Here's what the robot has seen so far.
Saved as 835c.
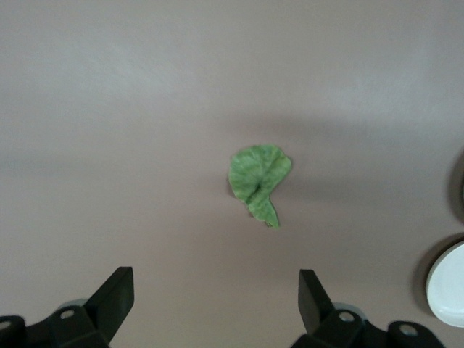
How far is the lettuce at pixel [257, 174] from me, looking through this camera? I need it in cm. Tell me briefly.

Roughly 46.7 centimetres.

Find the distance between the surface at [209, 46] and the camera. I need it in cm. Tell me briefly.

41.9 centimetres.

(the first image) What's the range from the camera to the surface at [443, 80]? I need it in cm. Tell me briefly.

Approximately 44.9 centimetres.

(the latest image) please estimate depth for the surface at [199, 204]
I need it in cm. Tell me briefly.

Estimated at 48.4 centimetres.

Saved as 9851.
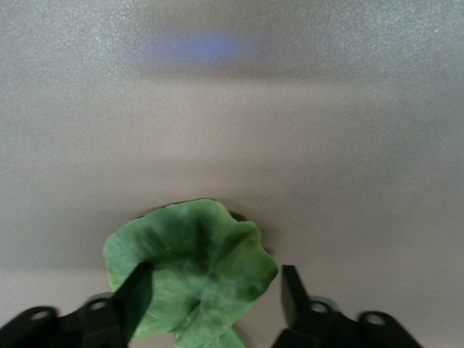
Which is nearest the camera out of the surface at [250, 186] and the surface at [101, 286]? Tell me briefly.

The surface at [250, 186] sits closer.

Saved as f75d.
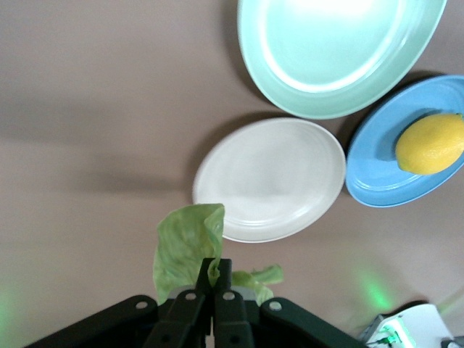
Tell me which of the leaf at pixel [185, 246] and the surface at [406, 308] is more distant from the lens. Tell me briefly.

The surface at [406, 308] is the more distant one.

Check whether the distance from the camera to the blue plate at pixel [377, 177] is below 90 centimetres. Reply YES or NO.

YES

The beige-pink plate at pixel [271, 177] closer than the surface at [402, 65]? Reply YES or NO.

NO

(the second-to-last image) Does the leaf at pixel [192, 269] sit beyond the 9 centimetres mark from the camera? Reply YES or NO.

YES

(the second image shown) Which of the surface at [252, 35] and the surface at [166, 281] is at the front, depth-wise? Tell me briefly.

Closer: the surface at [252, 35]

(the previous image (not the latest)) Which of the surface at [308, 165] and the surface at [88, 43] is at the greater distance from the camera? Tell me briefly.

I'd go with the surface at [308, 165].

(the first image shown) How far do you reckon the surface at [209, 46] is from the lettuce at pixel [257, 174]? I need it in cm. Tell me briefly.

Around 21.1 centimetres.

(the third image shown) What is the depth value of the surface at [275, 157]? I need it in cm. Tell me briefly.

Its depth is about 34.9 centimetres.

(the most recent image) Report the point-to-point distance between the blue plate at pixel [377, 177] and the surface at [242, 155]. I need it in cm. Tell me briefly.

Roughly 21.8 centimetres.

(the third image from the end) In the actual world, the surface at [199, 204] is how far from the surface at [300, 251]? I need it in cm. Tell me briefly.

roughly 20.6 centimetres

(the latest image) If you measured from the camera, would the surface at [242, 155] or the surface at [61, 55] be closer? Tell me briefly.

Closer: the surface at [61, 55]

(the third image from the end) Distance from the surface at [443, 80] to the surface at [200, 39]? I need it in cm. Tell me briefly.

About 39.3 centimetres.

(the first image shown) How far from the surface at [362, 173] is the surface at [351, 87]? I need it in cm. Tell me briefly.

~14.5 centimetres

